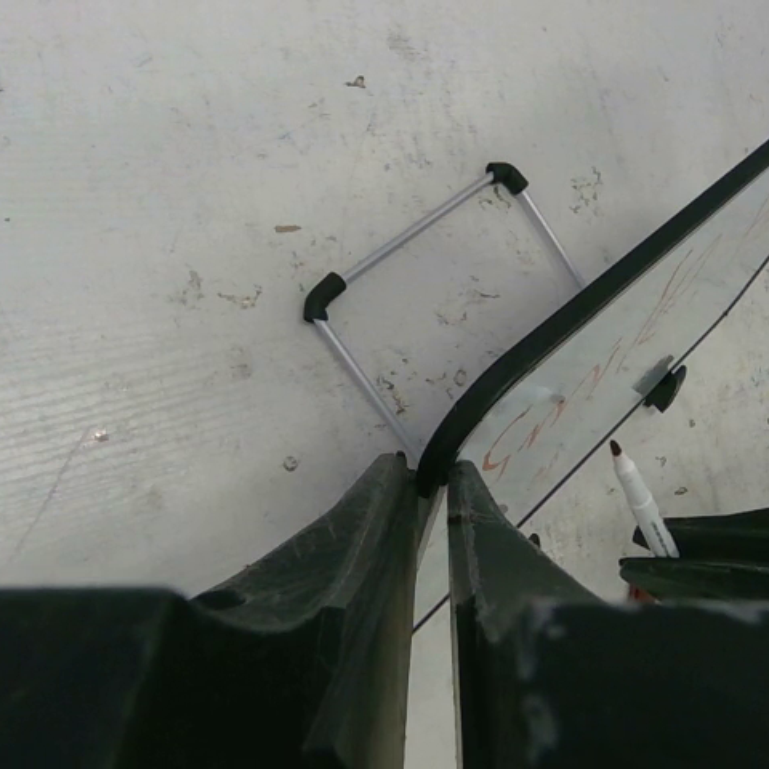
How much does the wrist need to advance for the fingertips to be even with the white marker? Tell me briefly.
Close to 2.3 in.
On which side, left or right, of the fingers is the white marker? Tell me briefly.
Right, as far as I can tell.
